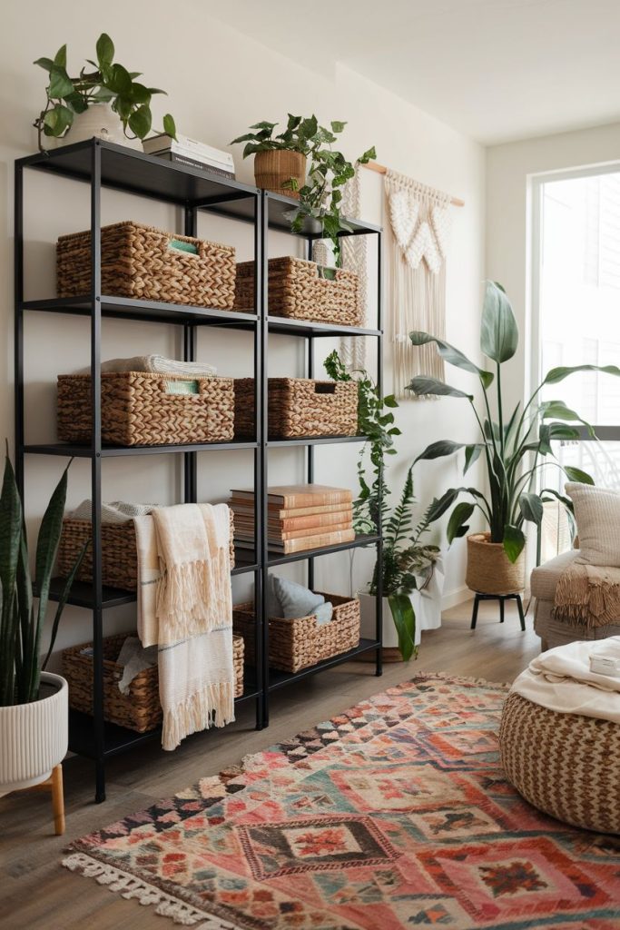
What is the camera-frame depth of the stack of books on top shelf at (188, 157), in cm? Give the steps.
Edges: (143, 141), (235, 168)
Physical size across the view ≈ 29.8 cm
Apparent size = √((235 - 143)² + (168 - 141)²) = 96 px
Focal length ≈ 870 px
Depth = focal length · physical size / apparent size = 870 · 29.8 / 96 = 270.1 cm
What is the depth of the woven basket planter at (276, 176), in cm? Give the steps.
Edges: (253, 173), (306, 173)
Physical size across the view ≈ 18.7 cm
Apparent size = 306 - 253 = 53 px
Depth = focal length · physical size / apparent size = 870 · 18.7 / 53 = 307.0 cm
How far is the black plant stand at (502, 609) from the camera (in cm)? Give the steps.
Edges: (471, 612), (524, 612)
Physical size across the view ≈ 26.7 cm
Apparent size = 524 - 471 = 53 px
Depth = focal length · physical size / apparent size = 870 · 26.7 / 53 = 438.3 cm
